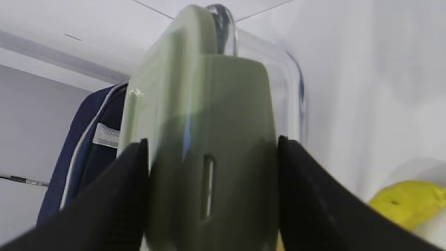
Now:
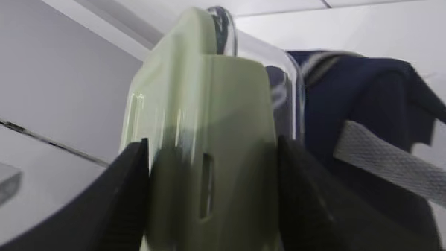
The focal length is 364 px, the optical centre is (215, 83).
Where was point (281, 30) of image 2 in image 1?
hidden
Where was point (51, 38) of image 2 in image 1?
[35, 96]
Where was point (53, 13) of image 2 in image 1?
[33, 76]
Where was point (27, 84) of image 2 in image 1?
[22, 138]
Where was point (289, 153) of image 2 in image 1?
on the gripper
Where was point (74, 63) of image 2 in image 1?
[59, 112]
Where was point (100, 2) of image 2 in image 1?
[67, 58]
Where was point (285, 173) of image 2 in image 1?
on the gripper
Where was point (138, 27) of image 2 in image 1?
[104, 70]
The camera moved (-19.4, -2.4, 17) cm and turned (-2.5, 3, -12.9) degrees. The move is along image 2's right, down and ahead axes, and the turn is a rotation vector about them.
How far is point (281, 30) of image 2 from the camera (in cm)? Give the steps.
Match in image 1: hidden, so can't triangulate
Depth ~ 60.8 cm
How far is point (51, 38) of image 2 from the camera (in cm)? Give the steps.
Match in image 1: (35, 96)
Lens distortion: small
Without the rotation = (35, 96) rotated by (2.5, -3, 12.9) degrees = (14, 36)
Disparity in x = 14 - 51 = -37 px
Pixels from centre = 14 - 215 = -201 px
Depth = (focal length * move right - pixels from centre * move ahead) / disparity = (364 * (-19.4) - (-201) * 17) / (-37) = (-7061.6 - (-3417)) / (-37) = -3644.6 / (-37) = 98.5 cm
